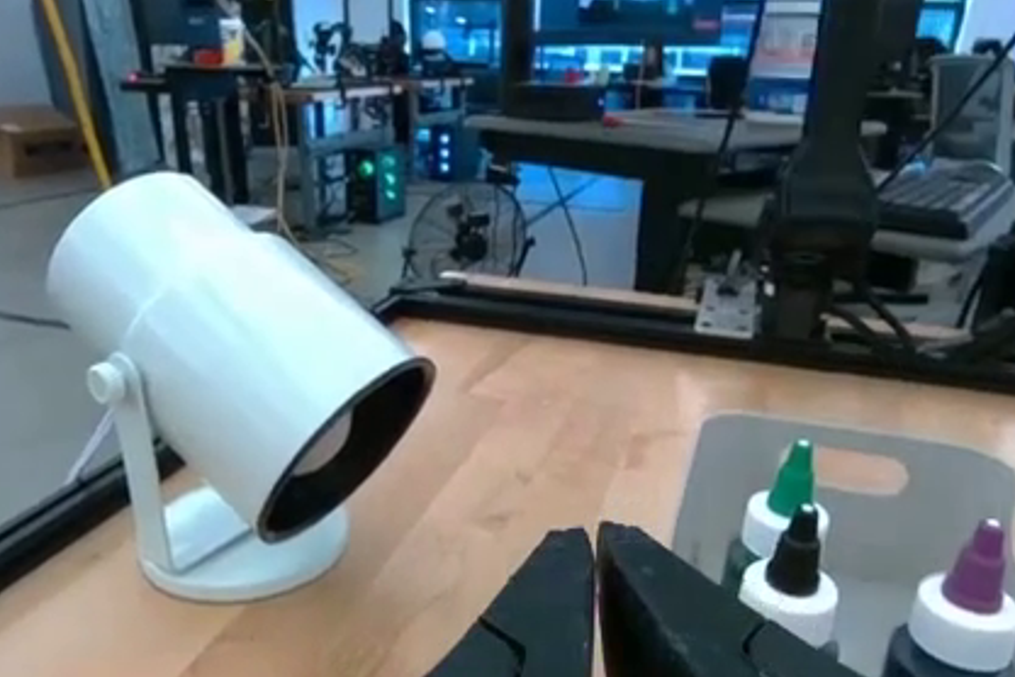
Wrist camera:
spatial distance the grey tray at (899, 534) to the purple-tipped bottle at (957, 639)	178 millimetres
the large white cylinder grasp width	96 millimetres
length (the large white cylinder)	173 millimetres
